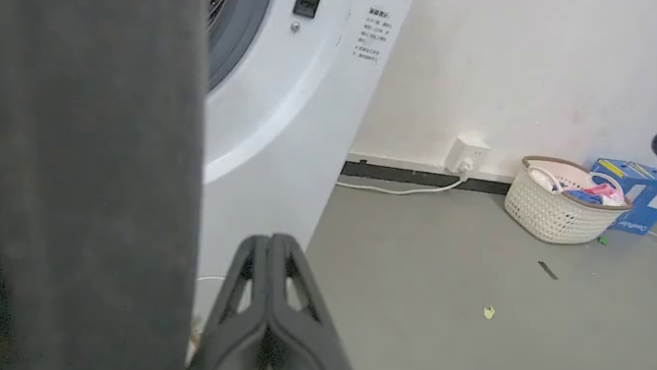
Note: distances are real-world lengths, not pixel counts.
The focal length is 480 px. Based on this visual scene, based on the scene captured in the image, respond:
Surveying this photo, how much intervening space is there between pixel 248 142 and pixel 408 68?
2.395 ft

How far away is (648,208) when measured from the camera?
1.50 metres

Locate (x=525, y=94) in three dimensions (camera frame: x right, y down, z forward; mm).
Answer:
(501, -228, 1295)

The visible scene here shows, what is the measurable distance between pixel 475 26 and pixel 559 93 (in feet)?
1.12

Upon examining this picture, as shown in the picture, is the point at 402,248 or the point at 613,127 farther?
the point at 613,127

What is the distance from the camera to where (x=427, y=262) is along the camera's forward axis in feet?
3.49

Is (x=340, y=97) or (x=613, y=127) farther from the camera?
(x=613, y=127)

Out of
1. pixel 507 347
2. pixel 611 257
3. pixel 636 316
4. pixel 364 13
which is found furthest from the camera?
pixel 611 257

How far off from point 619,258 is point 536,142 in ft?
1.32

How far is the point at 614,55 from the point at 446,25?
49.4 cm

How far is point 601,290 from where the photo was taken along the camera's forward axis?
1218mm

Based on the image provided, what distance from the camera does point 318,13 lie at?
18.02 inches

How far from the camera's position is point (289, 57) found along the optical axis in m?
0.47

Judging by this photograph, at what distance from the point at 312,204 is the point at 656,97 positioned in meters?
1.29

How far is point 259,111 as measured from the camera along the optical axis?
1.613ft

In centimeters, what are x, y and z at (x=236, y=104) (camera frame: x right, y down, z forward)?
(-9.3, -8.0, 48.1)

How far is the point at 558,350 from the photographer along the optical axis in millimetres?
957

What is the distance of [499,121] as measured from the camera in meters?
1.33

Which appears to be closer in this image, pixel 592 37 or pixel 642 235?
pixel 592 37

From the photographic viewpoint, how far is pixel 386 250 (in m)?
1.05

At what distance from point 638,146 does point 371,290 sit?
1.06 meters

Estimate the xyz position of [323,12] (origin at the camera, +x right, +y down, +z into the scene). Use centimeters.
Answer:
(-0.6, -15.9, 45.8)

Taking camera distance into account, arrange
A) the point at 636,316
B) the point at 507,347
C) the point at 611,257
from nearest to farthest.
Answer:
the point at 507,347 → the point at 636,316 → the point at 611,257
